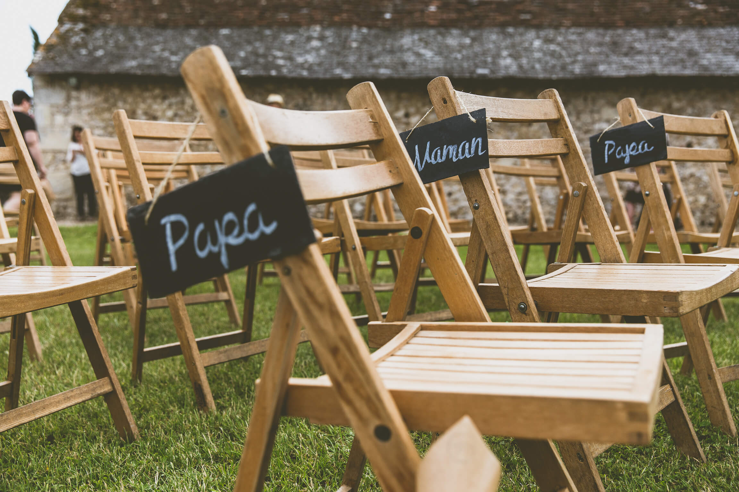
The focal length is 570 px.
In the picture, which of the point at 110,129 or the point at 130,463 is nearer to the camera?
the point at 130,463

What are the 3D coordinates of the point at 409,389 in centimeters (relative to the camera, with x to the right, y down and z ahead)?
(6, 22, 86)

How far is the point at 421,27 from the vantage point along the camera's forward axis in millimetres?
12195

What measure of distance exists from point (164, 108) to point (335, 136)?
35.2ft

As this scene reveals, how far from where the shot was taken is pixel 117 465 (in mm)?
1674

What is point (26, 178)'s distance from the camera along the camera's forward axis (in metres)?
1.96

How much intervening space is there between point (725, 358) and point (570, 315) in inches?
41.4

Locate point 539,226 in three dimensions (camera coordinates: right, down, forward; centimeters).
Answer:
(125, -14, 418)

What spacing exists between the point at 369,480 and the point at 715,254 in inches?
65.1

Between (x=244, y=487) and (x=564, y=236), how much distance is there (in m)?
1.35

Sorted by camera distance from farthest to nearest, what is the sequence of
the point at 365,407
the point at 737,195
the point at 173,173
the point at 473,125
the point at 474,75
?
the point at 474,75 > the point at 173,173 > the point at 737,195 > the point at 473,125 > the point at 365,407

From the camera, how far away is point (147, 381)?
2420 millimetres

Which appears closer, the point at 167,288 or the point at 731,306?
the point at 167,288

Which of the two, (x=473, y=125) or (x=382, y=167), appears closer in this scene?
(x=382, y=167)

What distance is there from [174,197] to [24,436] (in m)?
1.49

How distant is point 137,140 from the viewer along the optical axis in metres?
3.92

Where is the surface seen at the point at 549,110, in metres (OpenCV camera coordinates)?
(0.62, -0.47, 1.96)

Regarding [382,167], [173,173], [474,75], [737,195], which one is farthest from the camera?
[474,75]

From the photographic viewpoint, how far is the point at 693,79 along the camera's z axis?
404 inches

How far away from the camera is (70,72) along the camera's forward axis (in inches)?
419

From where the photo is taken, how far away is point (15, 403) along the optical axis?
1902 mm

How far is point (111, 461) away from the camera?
5.59 ft

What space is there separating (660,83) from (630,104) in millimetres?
9460
